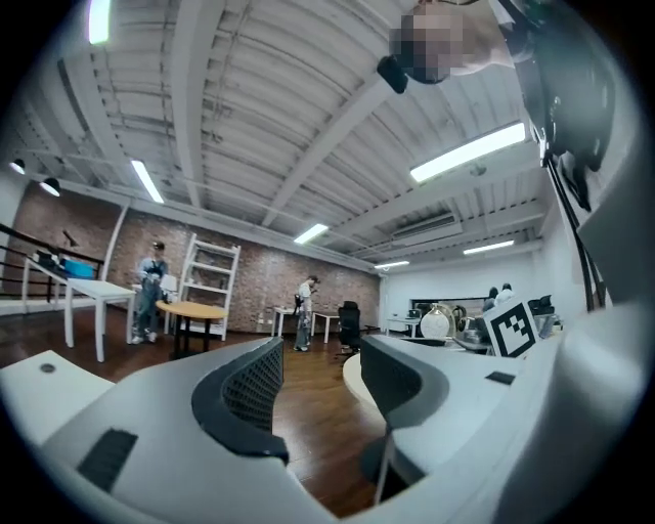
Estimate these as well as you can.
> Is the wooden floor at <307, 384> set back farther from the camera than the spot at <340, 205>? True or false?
false
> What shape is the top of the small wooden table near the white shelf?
Round.
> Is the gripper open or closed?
It is open.
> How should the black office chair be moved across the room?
Hold its backrest and push gently.
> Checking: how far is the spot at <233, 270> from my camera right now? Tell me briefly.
The distance between the lens and the spot at <233, 270> is 3.11 meters.
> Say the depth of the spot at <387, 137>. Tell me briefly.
The estimated depth of the spot at <387, 137> from the camera is 1.56 meters.
